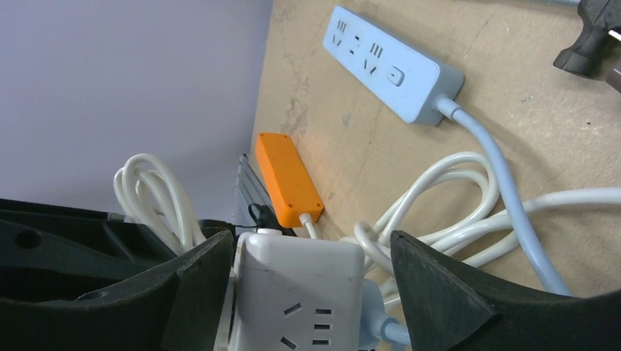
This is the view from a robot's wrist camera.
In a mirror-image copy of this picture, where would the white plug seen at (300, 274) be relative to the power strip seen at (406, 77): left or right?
Right
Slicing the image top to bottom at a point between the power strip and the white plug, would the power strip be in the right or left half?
Right
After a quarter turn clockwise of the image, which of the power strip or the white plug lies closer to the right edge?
The power strip
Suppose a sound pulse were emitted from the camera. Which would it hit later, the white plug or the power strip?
The power strip
